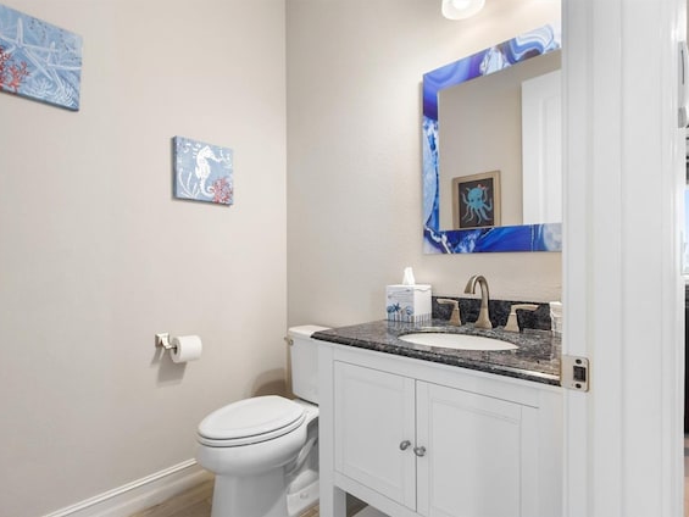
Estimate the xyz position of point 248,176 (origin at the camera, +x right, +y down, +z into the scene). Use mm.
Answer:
(-528, -449, 2121)

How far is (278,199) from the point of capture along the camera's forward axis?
2291mm

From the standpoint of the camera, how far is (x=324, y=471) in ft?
4.58

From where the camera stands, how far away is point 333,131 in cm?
208

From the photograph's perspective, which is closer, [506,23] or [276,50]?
[506,23]

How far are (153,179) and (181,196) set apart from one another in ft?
0.45

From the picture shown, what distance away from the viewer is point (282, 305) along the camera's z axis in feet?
7.59

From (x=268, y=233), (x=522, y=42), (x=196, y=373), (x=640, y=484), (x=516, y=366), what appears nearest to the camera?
(x=640, y=484)

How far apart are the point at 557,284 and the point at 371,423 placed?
2.63 ft

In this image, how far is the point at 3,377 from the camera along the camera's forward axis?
135 cm

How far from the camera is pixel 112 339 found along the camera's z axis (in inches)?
63.5

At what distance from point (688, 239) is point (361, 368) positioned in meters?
0.90

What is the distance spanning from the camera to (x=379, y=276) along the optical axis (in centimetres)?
189

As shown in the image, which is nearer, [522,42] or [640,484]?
[640,484]

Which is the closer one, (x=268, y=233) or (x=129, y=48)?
(x=129, y=48)

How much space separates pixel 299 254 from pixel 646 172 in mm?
1832

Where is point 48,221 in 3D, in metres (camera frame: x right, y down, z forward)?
(-1.12, -0.14, 1.45)

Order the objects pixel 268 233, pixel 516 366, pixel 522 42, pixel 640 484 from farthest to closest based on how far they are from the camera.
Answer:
1. pixel 268 233
2. pixel 522 42
3. pixel 516 366
4. pixel 640 484

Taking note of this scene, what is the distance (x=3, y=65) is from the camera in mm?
1344

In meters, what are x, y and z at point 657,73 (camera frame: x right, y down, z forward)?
(0.45, -0.26, 0.56)

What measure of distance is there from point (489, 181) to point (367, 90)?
790 mm

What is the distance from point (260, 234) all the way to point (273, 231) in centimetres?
10

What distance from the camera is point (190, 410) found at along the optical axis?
186 cm
